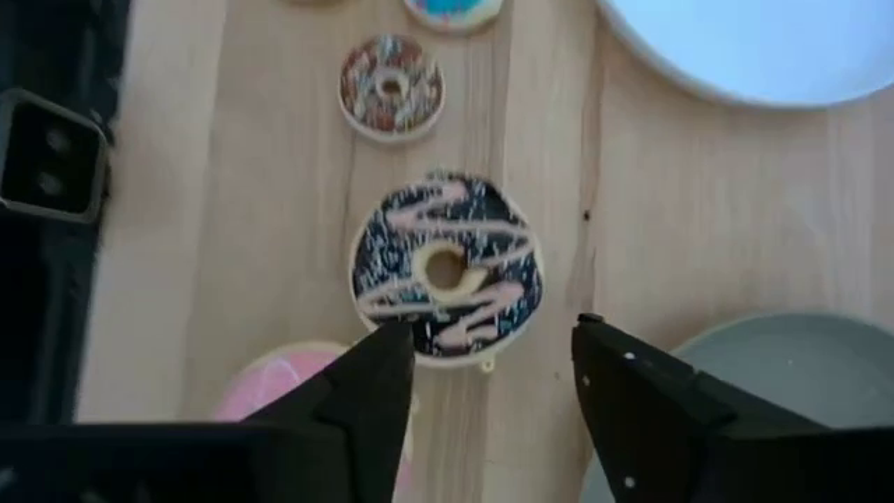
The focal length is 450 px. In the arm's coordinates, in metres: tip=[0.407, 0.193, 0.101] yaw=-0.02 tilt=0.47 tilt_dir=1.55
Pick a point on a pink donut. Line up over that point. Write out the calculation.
Pink donut: at (277, 372)
Where the gripper would land: (476, 321)
Gap right in the image ≈ -0.077 m
Gap up in the image ≈ -0.020 m
Image right, in the arm's axes = (cos(yaw), sin(yaw)) = (cos(-0.02), sin(-0.02)) = (1.000, -0.020)
Image up, in the arm's axes = (-sin(yaw), cos(yaw)) = (0.020, 1.000)
Move = gap right * image right + gap up * image up = -0.077 * (1.000, -0.020) + (-0.020) * (0.020, 1.000) = (-0.077, -0.018) m
New position = tip + move = (0.407, 0.193) + (-0.077, -0.018) = (0.330, 0.175) m
Length of the move = sqrt((-0.077)^2 + (-0.018)^2) = 0.079 m
Lined up already (within 0.02 m)? 0.079 >= 0.02, so no
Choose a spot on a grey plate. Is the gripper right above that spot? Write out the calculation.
Grey plate: at (812, 361)
Where the gripper would land: (476, 321)
Gap right in the image ≈ 0.160 m
Gap up in the image ≈ -0.019 m
Image right, in the arm's axes = (cos(yaw), sin(yaw)) = (cos(-0.02), sin(-0.02)) = (1.000, -0.020)
Image up, in the arm's axes = (-sin(yaw), cos(yaw)) = (0.020, 1.000)
Move = gap right * image right + gap up * image up = 0.160 * (1.000, -0.020) + (-0.019) * (0.020, 1.000) = (0.160, -0.022) m
New position = tip + move = (0.407, 0.193) + (0.160, -0.022) = (0.567, 0.171) m
Length of the move = sqrt(0.160^2 + (-0.022)^2) = 0.162 m
Lined up (within 0.02 m)? 0.162 >= 0.02, so no
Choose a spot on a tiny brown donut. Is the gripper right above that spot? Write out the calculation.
Tiny brown donut: at (393, 78)
Where the gripper would land: (476, 321)
Gap right in the image ≈ -0.036 m
Gap up in the image ≈ 0.104 m
Image right, in the arm's axes = (cos(yaw), sin(yaw)) = (cos(-0.02), sin(-0.02)) = (1.000, -0.020)
Image up, in the arm's axes = (-sin(yaw), cos(yaw)) = (0.020, 1.000)
Move = gap right * image right + gap up * image up = -0.036 * (1.000, -0.020) + 0.104 * (0.020, 1.000) = (-0.034, 0.105) m
New position = tip + move = (0.407, 0.193) + (-0.034, 0.105) = (0.373, 0.298) m
Length of the move = sqrt((-0.034)^2 + 0.105^2) = 0.110 m
Lined up (within 0.02 m)? 0.110 >= 0.02, so no
